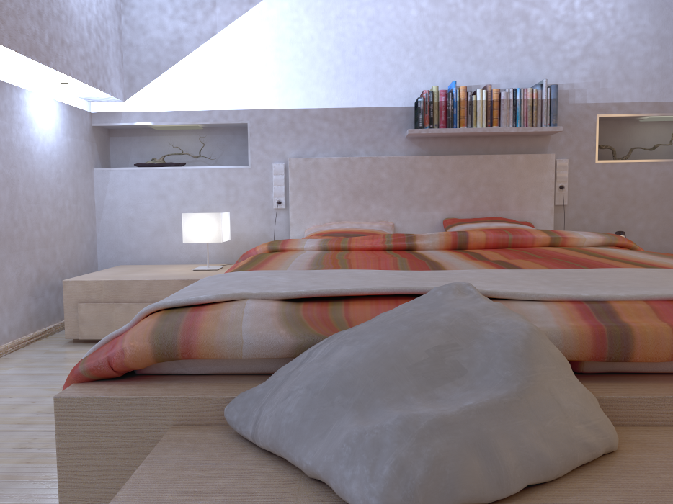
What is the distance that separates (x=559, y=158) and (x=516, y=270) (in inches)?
101

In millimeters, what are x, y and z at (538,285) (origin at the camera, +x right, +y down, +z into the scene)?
(455, 76, 1446)

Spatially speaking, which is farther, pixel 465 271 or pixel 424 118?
pixel 424 118

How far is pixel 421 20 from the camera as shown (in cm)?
402

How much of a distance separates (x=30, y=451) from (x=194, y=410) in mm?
966

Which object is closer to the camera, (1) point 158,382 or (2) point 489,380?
(2) point 489,380

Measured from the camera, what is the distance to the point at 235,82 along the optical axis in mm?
4077

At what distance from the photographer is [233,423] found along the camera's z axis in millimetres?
1060

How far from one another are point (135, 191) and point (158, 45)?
0.94 meters

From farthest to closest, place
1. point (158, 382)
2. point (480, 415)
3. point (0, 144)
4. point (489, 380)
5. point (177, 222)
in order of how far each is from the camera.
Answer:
point (177, 222), point (0, 144), point (158, 382), point (489, 380), point (480, 415)

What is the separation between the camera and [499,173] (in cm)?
398

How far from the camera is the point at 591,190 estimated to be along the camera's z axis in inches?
160

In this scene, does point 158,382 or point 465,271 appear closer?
point 158,382

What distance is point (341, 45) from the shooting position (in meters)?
4.04

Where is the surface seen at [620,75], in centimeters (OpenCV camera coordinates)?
(176, -110, 402)

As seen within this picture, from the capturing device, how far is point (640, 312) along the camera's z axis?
126cm

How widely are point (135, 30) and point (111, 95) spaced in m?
0.51

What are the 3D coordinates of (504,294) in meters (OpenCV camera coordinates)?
(0.35, 0.09, 1.33)

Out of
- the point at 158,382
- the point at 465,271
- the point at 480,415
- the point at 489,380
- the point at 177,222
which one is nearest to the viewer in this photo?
the point at 480,415

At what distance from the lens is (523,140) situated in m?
4.06

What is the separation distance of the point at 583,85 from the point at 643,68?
14.9 inches

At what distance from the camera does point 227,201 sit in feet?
13.5

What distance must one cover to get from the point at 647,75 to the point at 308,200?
224 cm
